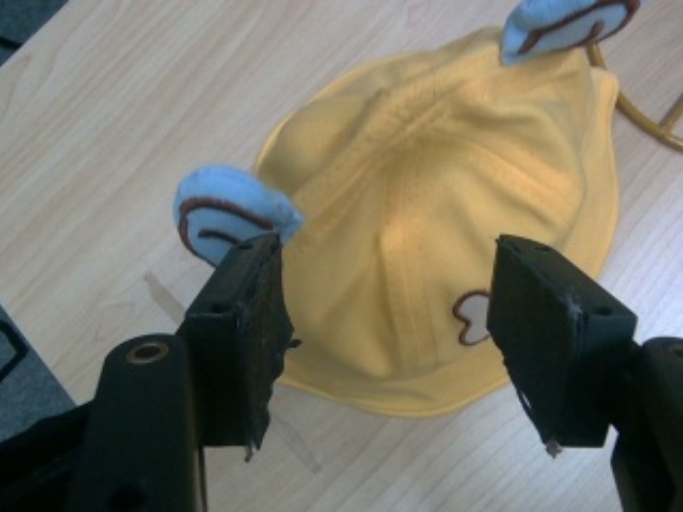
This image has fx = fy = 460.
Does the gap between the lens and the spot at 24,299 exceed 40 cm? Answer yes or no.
no
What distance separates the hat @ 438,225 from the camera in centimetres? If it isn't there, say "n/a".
15.8 cm
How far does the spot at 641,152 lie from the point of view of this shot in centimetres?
24.6 cm
